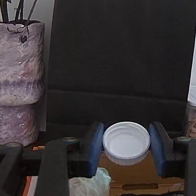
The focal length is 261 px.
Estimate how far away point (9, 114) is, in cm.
44.8
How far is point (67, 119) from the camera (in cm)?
45.8
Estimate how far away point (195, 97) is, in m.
0.495
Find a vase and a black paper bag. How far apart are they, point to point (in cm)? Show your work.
Vase: pixel (12, 82), depth: about 42.2 cm
Black paper bag: pixel (123, 54), depth: about 45.0 cm
Difference across the image: about 19.9 cm
Depth difference = 45.0 - 42.2 = 2.8 cm
Distance = sqrt(difference across the image^2 + depth difference^2) = sqrt(19.9^2 + 2.8^2) = 20.1 cm
